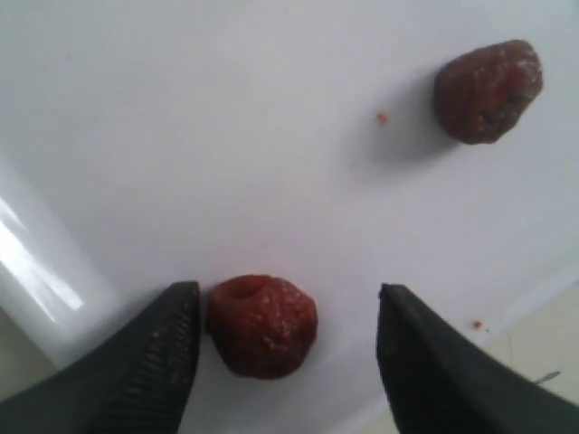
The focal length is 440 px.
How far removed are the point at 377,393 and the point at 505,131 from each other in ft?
0.289

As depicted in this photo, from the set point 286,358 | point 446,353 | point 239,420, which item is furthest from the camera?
point 239,420

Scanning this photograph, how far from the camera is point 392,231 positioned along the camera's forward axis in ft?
0.433

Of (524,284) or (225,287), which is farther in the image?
(524,284)

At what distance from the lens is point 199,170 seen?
0.116 meters

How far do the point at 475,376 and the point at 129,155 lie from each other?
8.9 centimetres

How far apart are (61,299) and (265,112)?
70 millimetres

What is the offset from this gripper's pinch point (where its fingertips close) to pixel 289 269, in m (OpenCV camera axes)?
(-0.001, -0.011, 0.008)

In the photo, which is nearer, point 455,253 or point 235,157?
point 235,157

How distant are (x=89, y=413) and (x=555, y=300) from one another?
148mm

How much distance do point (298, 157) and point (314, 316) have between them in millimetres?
42

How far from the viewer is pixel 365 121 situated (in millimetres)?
122

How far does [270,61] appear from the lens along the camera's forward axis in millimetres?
113

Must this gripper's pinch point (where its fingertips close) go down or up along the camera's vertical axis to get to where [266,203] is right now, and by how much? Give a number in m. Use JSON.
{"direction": "up", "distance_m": 0.030}

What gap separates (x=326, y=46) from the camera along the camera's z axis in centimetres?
11.5

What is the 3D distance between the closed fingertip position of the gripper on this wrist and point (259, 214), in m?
0.029

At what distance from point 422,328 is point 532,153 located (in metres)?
0.076

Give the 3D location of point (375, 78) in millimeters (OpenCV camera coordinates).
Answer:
(24, -32, 120)

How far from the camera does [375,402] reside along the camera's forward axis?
143mm

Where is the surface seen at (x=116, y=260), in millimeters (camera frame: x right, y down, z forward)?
(-45, 17, 116)

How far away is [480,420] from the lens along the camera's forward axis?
6.3cm

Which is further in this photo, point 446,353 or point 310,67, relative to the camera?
point 310,67

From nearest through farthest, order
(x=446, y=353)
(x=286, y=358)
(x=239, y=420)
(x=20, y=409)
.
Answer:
(x=20, y=409), (x=446, y=353), (x=286, y=358), (x=239, y=420)

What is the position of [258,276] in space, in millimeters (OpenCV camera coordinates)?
(-8, 22, 122)

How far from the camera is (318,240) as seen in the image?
0.127 m

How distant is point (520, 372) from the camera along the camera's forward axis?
0.157 metres

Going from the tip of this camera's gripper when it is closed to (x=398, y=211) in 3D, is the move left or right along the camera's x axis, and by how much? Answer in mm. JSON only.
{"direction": "right", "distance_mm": 31}
